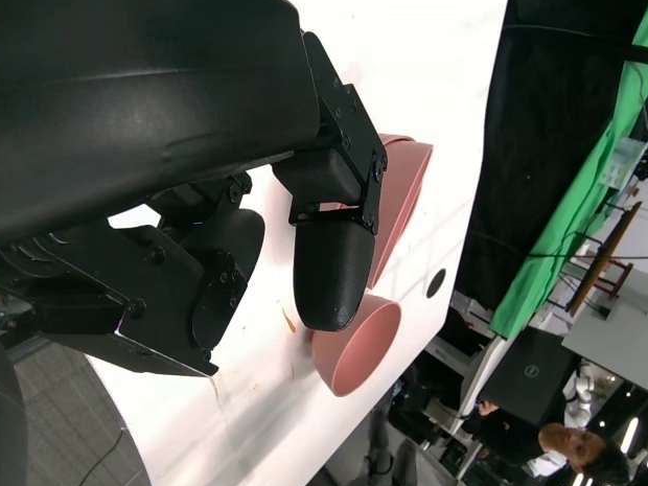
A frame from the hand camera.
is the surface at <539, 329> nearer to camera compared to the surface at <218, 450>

no

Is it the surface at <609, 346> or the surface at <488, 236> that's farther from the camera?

the surface at <609, 346>

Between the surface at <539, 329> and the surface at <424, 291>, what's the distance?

approx. 108.5cm

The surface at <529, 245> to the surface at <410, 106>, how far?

approx. 72.5cm

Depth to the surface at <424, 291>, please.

approx. 71.2cm

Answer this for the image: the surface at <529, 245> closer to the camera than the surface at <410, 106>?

no

